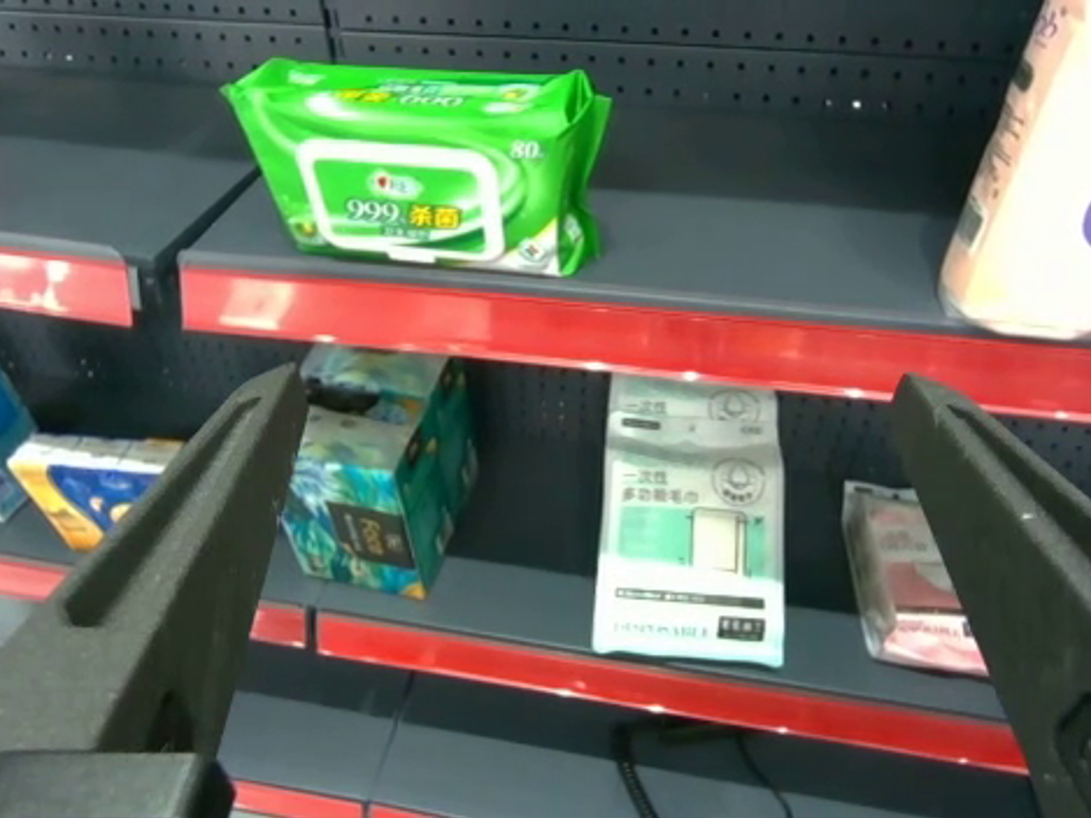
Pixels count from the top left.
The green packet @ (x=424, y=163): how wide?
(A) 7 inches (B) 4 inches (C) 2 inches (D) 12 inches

(B) 4 inches

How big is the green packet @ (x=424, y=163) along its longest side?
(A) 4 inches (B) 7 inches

(B) 7 inches

